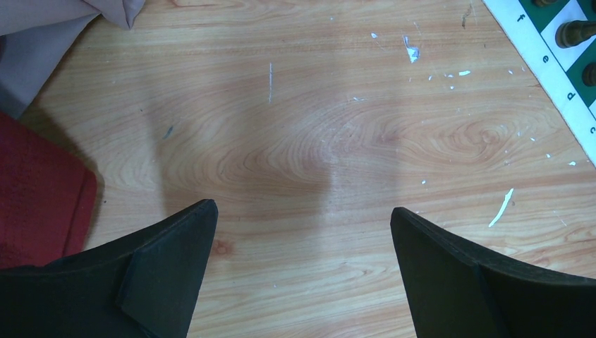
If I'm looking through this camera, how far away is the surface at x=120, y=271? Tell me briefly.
Maybe 74 mm.
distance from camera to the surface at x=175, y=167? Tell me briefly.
Around 176 mm.
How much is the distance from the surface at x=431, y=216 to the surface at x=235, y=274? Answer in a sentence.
The distance is about 142 mm.
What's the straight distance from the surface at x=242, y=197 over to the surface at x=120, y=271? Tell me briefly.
114 mm
